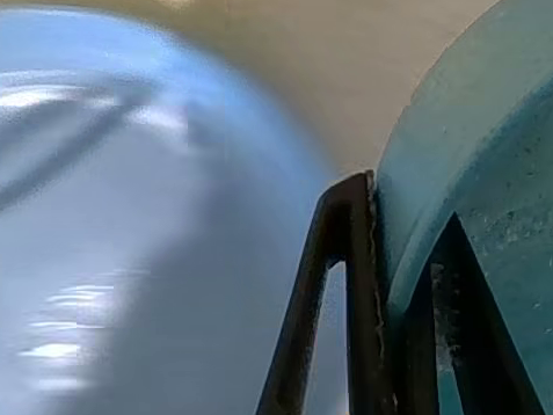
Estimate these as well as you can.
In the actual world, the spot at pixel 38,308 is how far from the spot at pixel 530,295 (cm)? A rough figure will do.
Somewhere around 18cm.
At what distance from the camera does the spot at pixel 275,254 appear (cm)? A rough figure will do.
It's roughly 27cm from the lens.
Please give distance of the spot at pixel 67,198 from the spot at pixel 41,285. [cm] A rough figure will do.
The distance is about 3cm.
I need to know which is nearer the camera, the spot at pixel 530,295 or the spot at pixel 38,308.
It's the spot at pixel 530,295.
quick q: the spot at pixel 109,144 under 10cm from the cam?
no
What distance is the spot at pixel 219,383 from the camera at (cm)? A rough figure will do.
Somewhere near 27cm.
